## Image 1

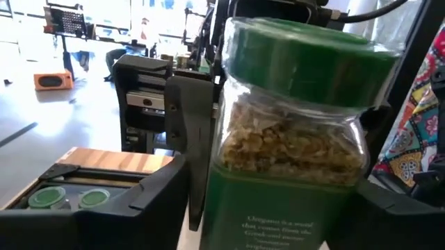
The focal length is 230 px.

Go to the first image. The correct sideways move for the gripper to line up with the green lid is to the left.
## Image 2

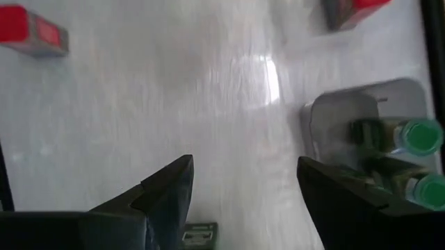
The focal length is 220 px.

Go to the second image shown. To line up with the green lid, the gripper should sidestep right.
